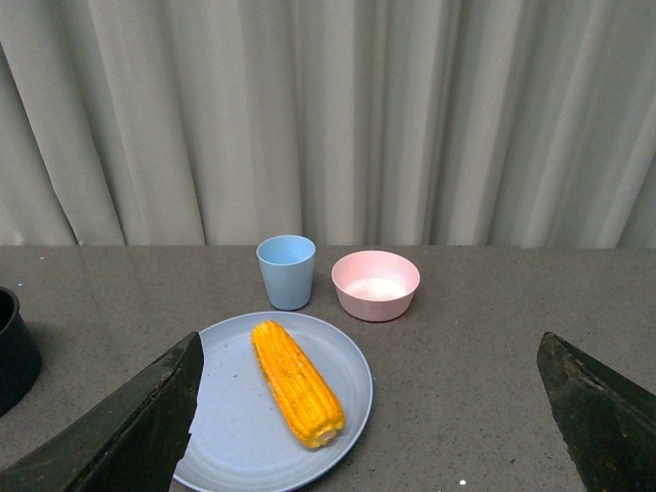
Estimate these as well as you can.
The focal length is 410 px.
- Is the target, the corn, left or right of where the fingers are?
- Left
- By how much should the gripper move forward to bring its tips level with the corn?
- Roughly 16.9 cm
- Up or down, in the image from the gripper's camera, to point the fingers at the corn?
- Down
